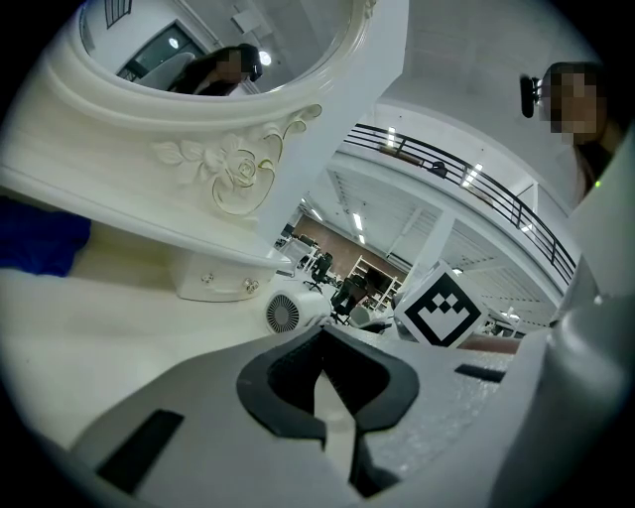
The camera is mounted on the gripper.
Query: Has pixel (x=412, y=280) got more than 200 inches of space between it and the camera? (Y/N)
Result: N.
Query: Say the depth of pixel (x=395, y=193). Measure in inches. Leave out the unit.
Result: 90.8
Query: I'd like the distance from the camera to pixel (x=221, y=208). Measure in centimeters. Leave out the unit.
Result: 23.6
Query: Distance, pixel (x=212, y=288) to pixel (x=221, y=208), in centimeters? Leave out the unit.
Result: 14.6
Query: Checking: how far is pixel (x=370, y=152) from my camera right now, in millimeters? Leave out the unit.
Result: 2251
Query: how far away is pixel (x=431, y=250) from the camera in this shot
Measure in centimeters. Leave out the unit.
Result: 180.2
